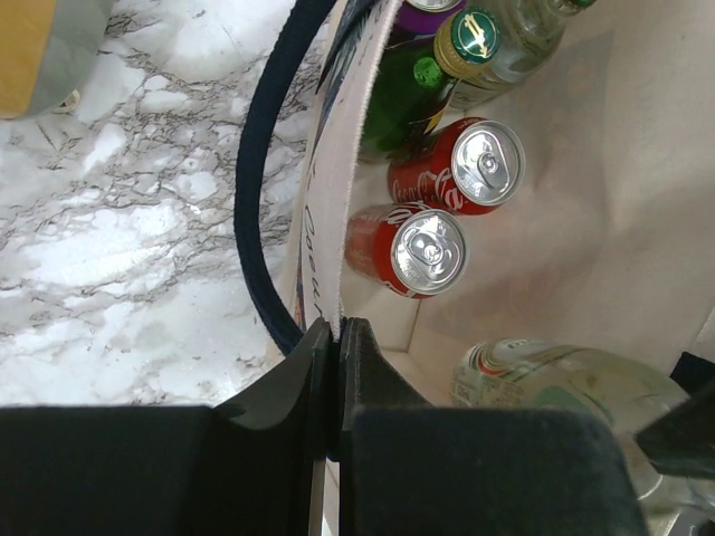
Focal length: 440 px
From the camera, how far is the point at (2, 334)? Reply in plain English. The point at (2, 334) appears at a camera distance of 32.0 cm.
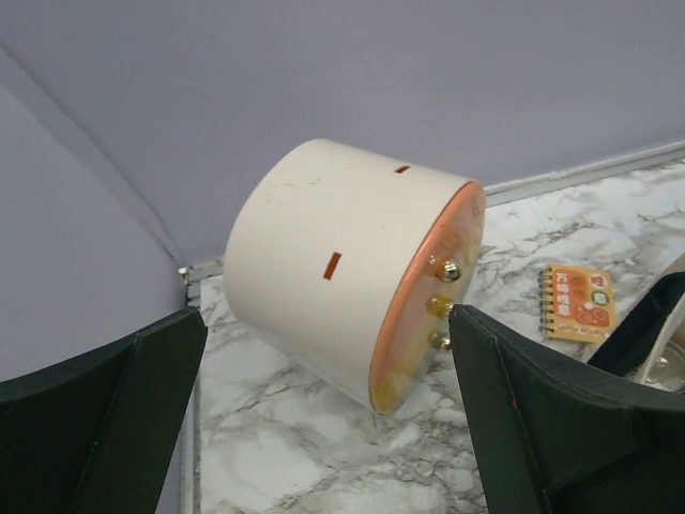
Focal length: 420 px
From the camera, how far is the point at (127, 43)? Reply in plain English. The point at (127, 43) appears at a camera distance of 40.9 cm.
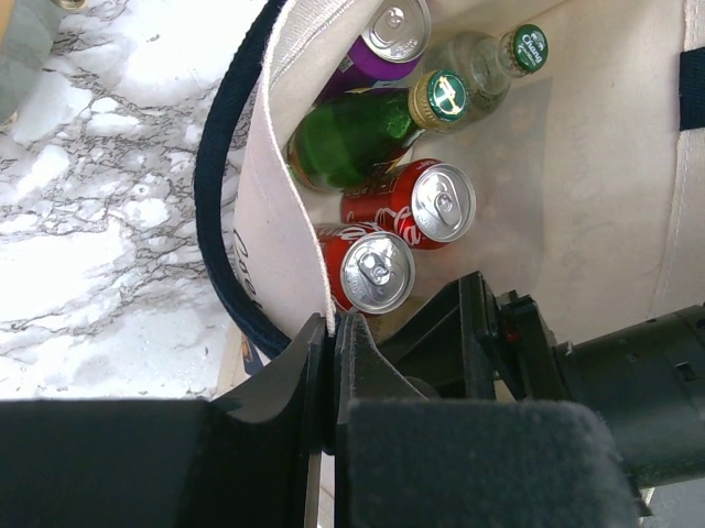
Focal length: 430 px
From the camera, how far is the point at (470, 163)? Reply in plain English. The point at (470, 163) appears at a camera distance of 36.2 cm.
